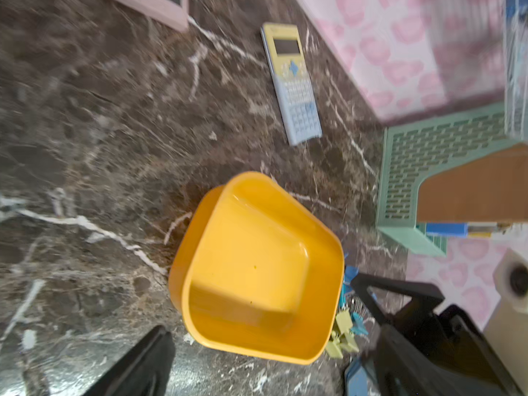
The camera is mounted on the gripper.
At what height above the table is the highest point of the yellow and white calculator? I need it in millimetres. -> 17 millimeters
